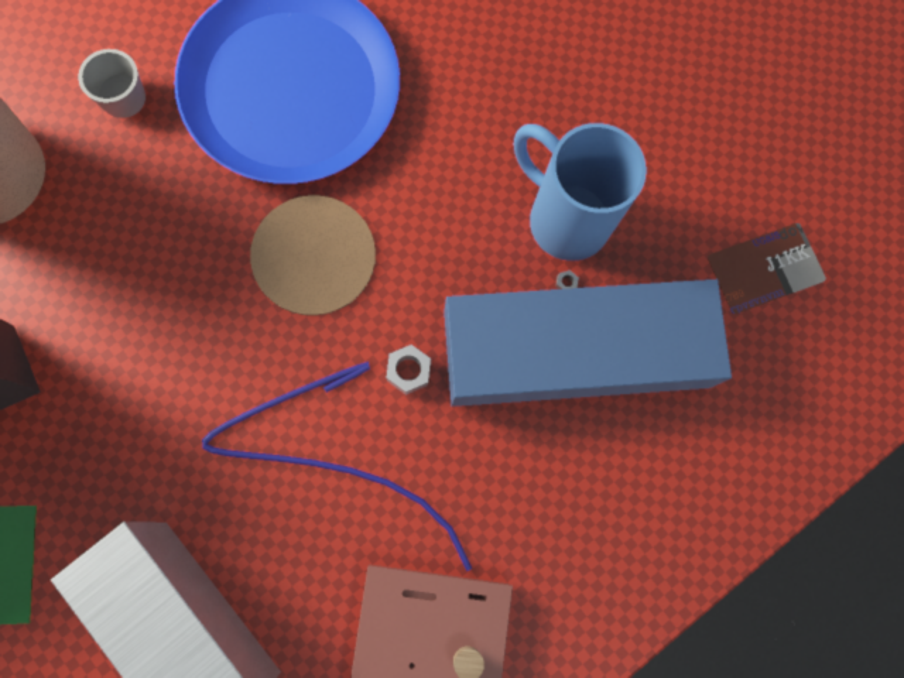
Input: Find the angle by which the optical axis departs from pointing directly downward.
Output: 12°
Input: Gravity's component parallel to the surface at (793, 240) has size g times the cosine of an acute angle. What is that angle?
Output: 90°
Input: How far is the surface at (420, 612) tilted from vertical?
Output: 90°
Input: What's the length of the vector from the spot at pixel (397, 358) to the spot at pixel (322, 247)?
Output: 11.2 centimetres
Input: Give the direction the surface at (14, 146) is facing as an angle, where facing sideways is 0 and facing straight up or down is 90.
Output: 2°
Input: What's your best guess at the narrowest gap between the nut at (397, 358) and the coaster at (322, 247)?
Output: 5.5 centimetres
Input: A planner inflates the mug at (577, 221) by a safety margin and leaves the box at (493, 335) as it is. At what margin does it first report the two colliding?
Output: 3.6 centimetres
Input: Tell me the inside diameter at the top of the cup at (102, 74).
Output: 4.0 centimetres
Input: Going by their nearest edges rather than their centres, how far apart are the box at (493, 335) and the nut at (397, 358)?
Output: 1.4 centimetres
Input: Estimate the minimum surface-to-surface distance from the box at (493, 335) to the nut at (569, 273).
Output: 0.8 centimetres
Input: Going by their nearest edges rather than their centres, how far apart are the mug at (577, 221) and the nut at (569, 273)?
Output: 1.1 centimetres
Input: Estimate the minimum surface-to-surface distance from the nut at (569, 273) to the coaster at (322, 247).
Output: 14.8 centimetres
